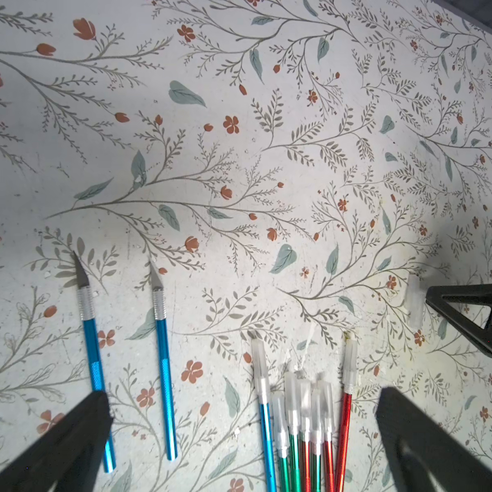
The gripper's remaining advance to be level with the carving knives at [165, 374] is 0.076 meters.
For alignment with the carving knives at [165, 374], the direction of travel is left.
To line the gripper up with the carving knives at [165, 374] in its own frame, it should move 0.054 meters to the left and 0.080 meters down.
